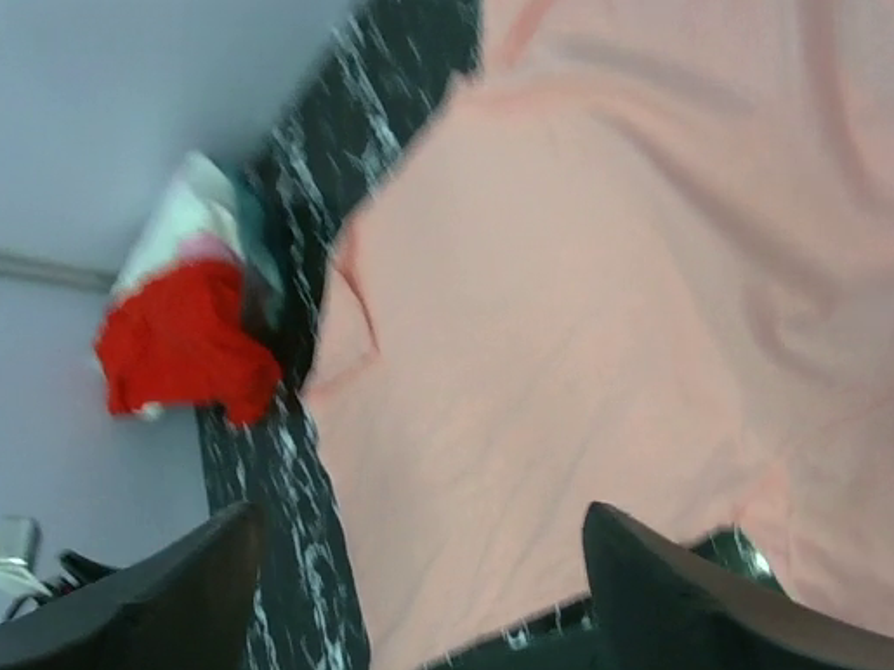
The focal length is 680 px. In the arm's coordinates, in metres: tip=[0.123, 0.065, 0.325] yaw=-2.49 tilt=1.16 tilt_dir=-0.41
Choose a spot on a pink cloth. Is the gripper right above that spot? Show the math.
Pink cloth: pixel (662, 276)
Going straight down, the gripper lands at: (876, 479)
Gap right in the picture ≈ -0.123 m
Gap up in the picture ≈ 0.136 m
Picture right, in the arm's axes = (cos(yaw), sin(yaw)) = (cos(-2.49), sin(-2.49)) = (-0.795, -0.606)
Picture up, in the arm's axes = (-sin(yaw), cos(yaw)) = (0.606, -0.795)
Move = gap right · picture right + gap up · picture up = -0.123 · (-0.795, -0.606) + 0.136 · (0.606, -0.795) = (0.180, -0.034) m
Goal = tip + move = (0.123, 0.065) + (0.180, -0.034) = (0.303, 0.031) m
Distance to move = √(0.180² + (-0.034)²) = 0.183 m
Lined up (within 0.02 m)? 0.183 ≥ 0.02, so no
